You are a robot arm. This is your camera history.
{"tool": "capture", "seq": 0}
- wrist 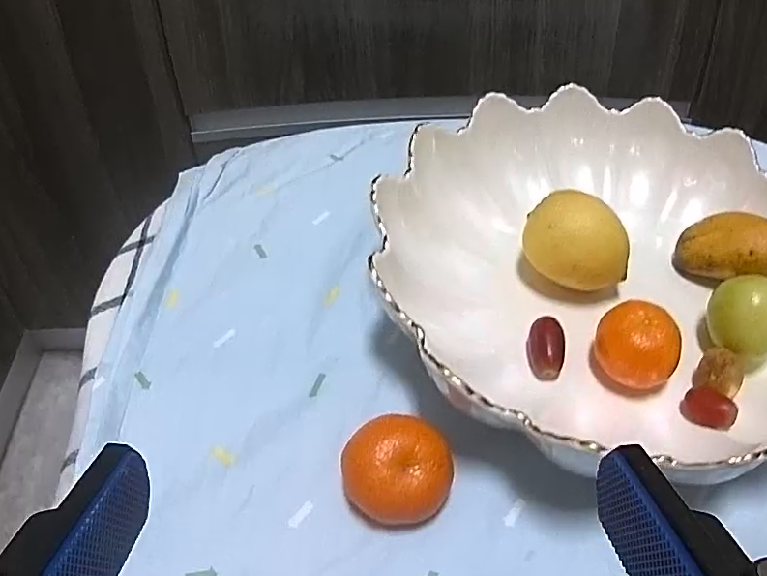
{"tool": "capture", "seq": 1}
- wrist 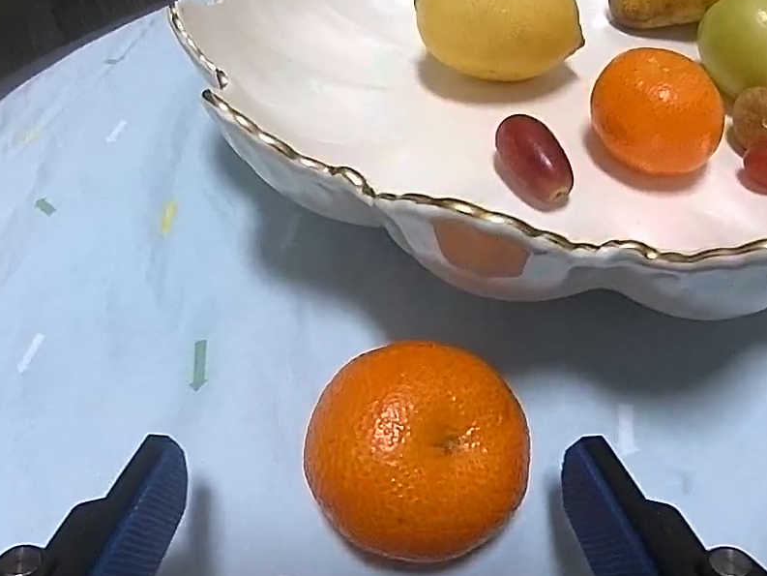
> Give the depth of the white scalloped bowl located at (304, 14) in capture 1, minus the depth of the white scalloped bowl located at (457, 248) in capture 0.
-12.8 cm
